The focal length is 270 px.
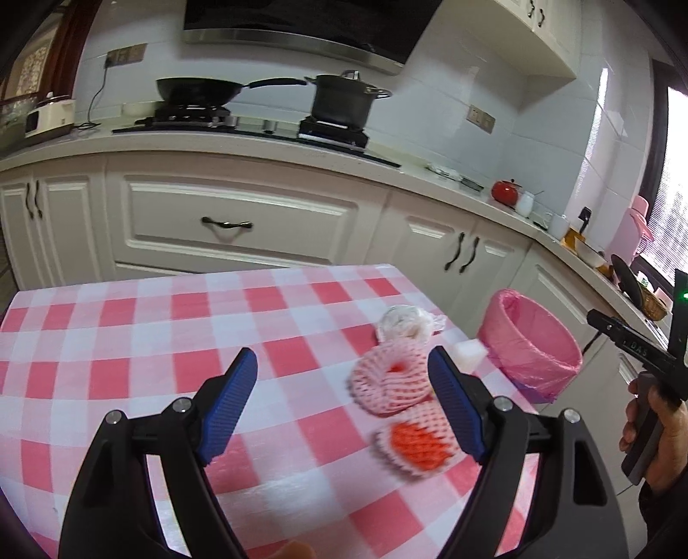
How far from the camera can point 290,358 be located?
0.31 m

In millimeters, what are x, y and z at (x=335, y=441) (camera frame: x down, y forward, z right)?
(159, 232, -8)

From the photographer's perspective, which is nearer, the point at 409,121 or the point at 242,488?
the point at 242,488

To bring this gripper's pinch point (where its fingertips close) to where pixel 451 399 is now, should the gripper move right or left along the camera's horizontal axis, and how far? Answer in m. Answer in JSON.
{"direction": "right", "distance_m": 0.041}

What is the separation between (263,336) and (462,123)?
51.04 inches

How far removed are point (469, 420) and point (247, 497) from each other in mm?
205

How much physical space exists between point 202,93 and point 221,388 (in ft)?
2.78

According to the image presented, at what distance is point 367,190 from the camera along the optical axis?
597 millimetres

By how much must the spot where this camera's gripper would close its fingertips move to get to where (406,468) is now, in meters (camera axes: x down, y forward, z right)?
(0.134, 0.063, 0.058)

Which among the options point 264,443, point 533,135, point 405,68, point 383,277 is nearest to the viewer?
point 264,443

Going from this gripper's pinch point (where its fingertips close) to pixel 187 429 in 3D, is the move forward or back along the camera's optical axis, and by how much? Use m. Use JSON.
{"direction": "back", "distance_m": 0.068}

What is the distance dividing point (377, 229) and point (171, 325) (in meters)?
0.53

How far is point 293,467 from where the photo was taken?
199 millimetres

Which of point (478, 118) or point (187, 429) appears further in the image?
point (478, 118)

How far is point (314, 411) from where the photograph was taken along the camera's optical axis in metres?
0.26

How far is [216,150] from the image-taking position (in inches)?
18.13

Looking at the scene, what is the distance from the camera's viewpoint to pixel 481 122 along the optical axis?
1026 mm

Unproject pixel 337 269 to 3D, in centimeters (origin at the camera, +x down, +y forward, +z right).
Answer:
(-2.6, 51.7, -1.0)

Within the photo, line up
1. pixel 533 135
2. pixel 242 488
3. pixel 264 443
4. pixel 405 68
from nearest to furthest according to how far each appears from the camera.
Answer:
pixel 242 488 < pixel 264 443 < pixel 405 68 < pixel 533 135

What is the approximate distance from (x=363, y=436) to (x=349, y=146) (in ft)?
2.37

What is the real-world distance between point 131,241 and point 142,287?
37.6cm

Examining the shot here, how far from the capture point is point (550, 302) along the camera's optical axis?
681mm

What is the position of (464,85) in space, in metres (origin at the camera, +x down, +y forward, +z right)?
(-0.946, 0.906, 0.582)

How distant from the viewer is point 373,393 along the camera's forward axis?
266mm

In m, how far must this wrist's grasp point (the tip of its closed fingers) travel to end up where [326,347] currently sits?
0.22

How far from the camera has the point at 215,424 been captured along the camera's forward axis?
0.07 m

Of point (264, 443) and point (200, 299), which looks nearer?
point (264, 443)
